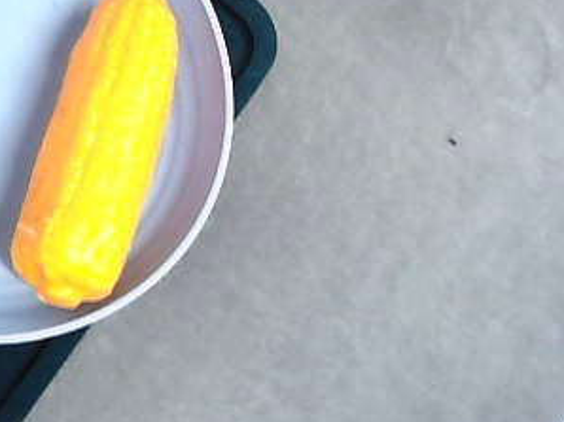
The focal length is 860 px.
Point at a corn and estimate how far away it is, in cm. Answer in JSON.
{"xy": [97, 140], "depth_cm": 32.7}
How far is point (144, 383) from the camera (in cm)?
36.7
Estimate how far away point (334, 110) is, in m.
0.413
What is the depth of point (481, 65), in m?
0.443
